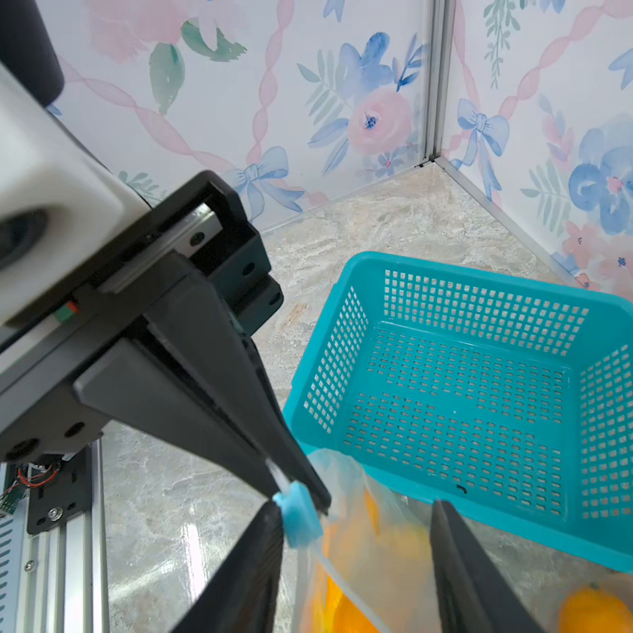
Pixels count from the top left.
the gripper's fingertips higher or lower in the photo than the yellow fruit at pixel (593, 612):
higher
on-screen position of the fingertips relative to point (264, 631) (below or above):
above
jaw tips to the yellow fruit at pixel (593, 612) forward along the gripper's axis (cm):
9.8
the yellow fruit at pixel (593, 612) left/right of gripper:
right
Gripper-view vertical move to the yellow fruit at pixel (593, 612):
down
